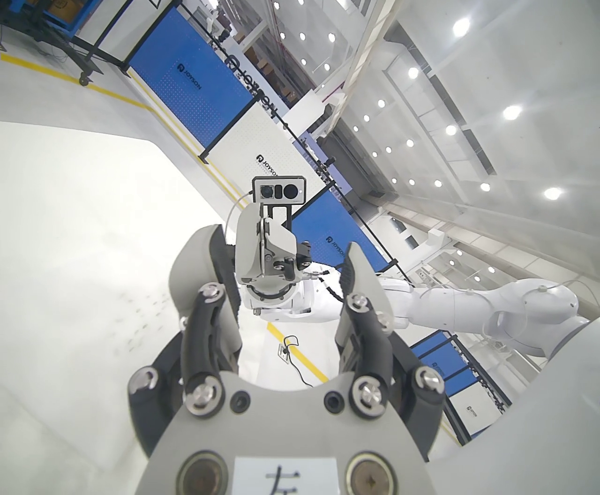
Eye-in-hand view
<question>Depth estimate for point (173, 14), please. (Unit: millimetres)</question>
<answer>It's 2372 millimetres away.</answer>
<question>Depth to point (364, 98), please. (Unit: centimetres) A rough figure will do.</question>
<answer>Roughly 639 centimetres from the viewpoint.</answer>
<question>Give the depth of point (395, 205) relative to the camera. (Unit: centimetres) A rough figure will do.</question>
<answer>Around 722 centimetres.</answer>
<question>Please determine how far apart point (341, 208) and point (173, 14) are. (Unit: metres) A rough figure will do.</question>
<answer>3.08 metres</answer>
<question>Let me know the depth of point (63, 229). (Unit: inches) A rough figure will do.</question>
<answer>About 11 inches.</answer>
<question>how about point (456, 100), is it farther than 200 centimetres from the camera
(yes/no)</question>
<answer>yes</answer>
